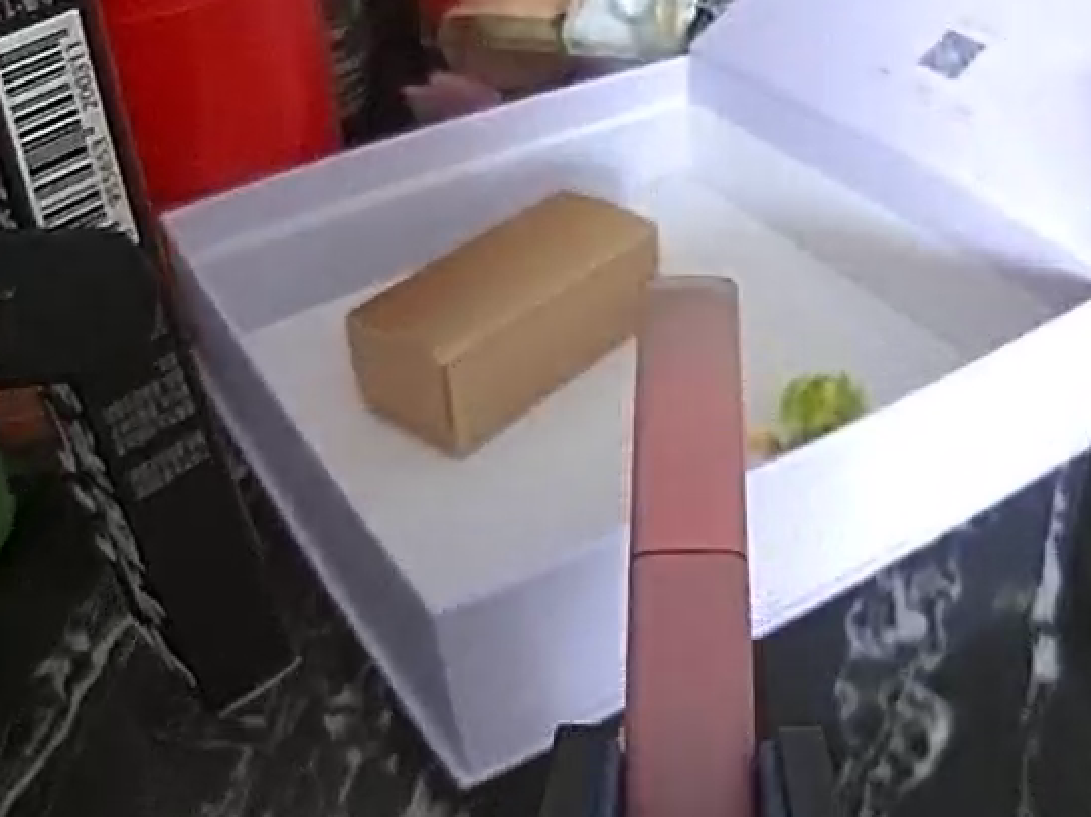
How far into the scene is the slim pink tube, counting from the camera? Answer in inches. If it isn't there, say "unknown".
4.6
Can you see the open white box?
Yes
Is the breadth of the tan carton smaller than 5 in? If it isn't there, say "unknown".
Yes
